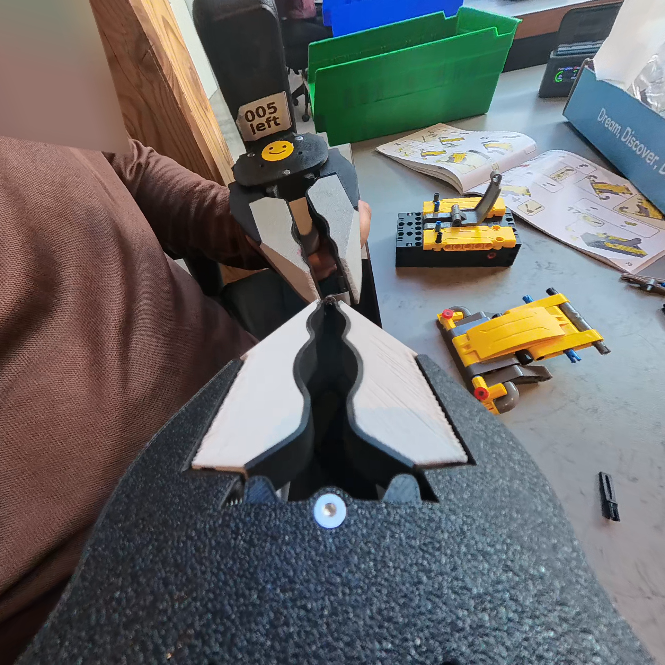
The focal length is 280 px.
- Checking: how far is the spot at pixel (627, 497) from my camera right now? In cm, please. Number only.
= 14.8
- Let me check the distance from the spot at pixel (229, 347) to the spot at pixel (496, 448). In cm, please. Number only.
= 25.5
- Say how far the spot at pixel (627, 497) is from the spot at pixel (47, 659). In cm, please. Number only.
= 22.9
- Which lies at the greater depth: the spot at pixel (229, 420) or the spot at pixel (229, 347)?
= spot at pixel (229, 347)
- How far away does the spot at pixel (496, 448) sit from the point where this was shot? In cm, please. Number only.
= 6.7
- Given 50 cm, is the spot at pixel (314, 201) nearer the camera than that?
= yes
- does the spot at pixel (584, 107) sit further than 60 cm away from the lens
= no
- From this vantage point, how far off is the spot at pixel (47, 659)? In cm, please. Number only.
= 3.9
